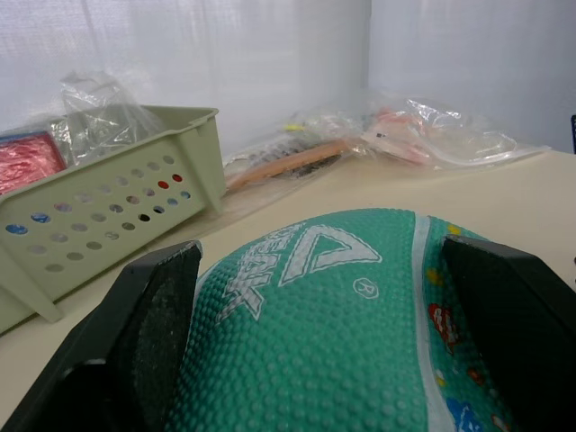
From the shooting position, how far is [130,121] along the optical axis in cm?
43.6

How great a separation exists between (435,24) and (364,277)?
96.5 cm

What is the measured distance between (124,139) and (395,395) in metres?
0.45

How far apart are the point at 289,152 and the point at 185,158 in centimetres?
25.2

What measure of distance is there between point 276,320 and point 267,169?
46.3cm

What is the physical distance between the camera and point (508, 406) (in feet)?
0.23

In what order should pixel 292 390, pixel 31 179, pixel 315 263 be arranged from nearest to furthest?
pixel 292 390 → pixel 315 263 → pixel 31 179

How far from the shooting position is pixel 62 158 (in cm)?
41.9

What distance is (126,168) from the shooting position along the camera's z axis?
0.33 metres

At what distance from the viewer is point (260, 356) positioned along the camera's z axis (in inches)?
2.82

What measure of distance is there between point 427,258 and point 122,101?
1.883 ft

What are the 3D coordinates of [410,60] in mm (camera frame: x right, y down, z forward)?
(315, -398, 892)

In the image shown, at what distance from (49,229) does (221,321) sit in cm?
27.5

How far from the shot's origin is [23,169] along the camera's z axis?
39.5cm

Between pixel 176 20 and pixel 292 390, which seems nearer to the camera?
pixel 292 390

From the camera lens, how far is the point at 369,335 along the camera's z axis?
0.238ft

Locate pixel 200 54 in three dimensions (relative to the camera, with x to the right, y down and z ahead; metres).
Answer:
(-0.151, -0.284, 0.614)

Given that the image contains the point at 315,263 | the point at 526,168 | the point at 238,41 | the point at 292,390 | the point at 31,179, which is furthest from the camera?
the point at 238,41

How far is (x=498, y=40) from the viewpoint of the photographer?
2.812ft

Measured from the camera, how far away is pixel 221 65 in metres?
0.64

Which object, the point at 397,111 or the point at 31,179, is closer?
the point at 31,179

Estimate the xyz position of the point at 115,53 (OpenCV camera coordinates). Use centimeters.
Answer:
(-26.0, -24.9, 53.2)

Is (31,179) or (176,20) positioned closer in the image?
(31,179)
